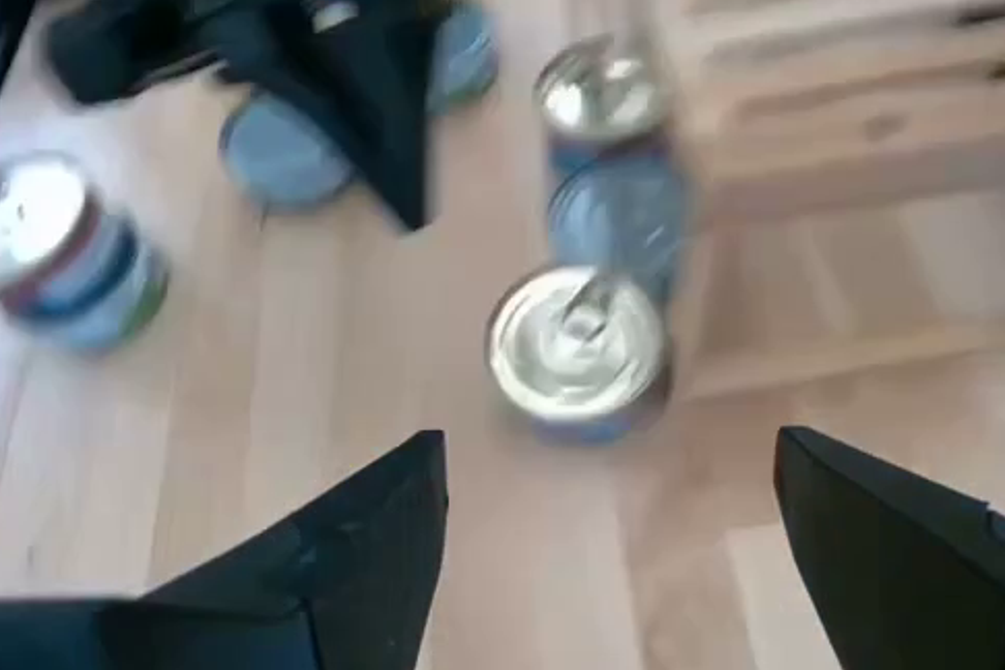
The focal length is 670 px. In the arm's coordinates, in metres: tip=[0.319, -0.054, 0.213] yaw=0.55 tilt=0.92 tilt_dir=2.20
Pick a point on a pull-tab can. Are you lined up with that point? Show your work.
Pull-tab can: at (580, 354)
Going straight down, the gripper lands at: (623, 658)
Error right in the picture: about -0.014 m
Error up in the picture: about 0.128 m
Picture right, in the arm's axes = (cos(yaw), sin(yaw)) = (cos(0.55), sin(0.55)) = (0.853, 0.523)
Picture up, in the arm's axes = (-sin(yaw), cos(yaw)) = (-0.523, 0.853)
Move = error right * picture right + error up * picture up = -0.014 * (0.853, 0.523) + 0.128 * (-0.523, 0.853) = (-0.079, 0.102) m
Goal = tip + move = (0.319, -0.054) + (-0.079, 0.102) = (0.240, 0.048) m
Length of the move = sqrt((-0.079)^2 + 0.102^2) = 0.129 m
Lined up (within 0.02 m)? 0.129 >= 0.02, so no
